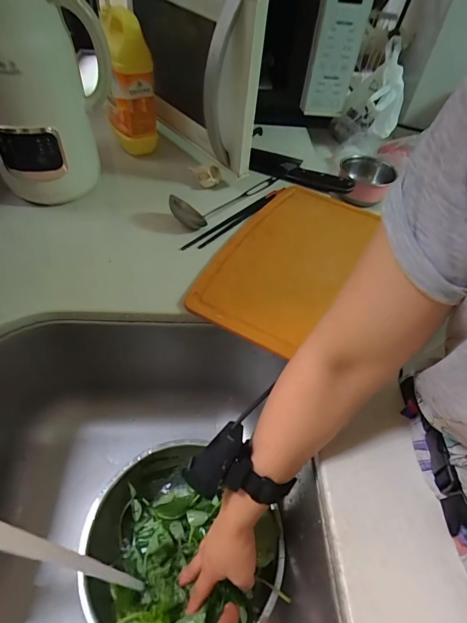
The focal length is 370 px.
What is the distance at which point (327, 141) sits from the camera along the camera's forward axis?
994 millimetres

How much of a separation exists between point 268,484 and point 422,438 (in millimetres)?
164

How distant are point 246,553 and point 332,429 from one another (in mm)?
164

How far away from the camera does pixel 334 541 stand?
334 millimetres

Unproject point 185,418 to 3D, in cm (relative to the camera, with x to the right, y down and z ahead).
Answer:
(-8.1, 17.9, 62.5)

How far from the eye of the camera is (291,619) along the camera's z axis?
16.37 inches

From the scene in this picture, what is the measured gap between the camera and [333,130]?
987 mm

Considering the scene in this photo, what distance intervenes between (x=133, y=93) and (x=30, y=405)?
54.8 centimetres

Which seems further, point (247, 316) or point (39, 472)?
point (39, 472)

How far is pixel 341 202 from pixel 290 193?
97 mm

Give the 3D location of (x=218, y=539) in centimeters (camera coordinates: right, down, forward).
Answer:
(-1.6, 24.0, 39.3)

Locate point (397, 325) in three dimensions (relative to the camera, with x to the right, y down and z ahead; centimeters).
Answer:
(11.9, 1.0, 27.1)

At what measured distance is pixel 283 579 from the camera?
1.453ft

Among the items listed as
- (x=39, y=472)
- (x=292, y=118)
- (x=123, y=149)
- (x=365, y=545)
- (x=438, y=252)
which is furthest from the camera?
(x=292, y=118)

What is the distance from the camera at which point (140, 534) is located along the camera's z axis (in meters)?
0.52

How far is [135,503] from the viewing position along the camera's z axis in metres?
0.53

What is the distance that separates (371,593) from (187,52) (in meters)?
0.80

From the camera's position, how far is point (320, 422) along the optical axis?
339 millimetres

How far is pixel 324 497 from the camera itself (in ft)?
1.20

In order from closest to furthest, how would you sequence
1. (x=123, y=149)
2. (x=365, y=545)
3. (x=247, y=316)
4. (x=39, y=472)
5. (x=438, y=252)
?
(x=438, y=252), (x=365, y=545), (x=247, y=316), (x=39, y=472), (x=123, y=149)

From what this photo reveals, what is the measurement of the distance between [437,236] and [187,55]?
64.4cm

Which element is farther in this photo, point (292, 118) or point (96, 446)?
point (292, 118)

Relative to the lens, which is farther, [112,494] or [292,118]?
[292,118]
